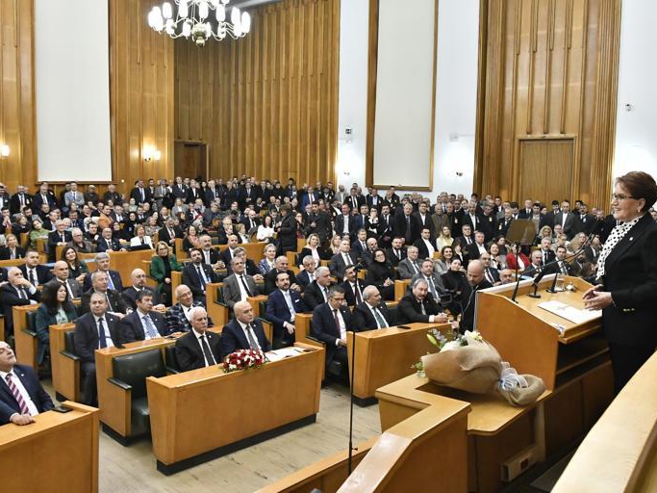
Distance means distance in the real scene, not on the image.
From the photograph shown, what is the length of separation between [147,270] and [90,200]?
612 cm

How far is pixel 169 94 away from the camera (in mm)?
17209

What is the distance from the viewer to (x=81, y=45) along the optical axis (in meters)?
15.3

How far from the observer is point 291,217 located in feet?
36.3

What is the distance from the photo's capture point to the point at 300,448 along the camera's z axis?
4.86m

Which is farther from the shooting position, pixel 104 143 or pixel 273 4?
pixel 273 4

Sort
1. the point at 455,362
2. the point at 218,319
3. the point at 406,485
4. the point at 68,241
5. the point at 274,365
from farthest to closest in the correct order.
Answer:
1. the point at 68,241
2. the point at 218,319
3. the point at 274,365
4. the point at 455,362
5. the point at 406,485

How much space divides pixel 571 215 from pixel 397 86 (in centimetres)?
592

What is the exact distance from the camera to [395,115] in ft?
54.1

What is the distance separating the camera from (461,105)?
49.6ft

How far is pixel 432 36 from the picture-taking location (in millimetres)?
15588

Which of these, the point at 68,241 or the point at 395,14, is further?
the point at 395,14

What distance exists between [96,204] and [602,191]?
10.5m

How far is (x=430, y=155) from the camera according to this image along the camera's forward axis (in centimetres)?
1583

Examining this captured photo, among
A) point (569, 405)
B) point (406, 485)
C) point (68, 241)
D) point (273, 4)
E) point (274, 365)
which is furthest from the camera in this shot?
point (273, 4)

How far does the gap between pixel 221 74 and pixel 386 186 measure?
6.82 m

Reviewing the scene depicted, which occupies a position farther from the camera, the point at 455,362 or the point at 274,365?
the point at 274,365

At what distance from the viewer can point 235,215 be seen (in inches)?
539

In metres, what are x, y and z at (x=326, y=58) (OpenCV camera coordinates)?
(-0.05, -5.03, 17.72)

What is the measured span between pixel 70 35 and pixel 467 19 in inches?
355

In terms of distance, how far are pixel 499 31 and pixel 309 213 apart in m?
5.92

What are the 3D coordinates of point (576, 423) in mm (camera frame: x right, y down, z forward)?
(1494, 1063, 3966)

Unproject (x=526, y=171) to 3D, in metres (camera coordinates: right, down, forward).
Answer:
(4.41, -1.66, 14.67)
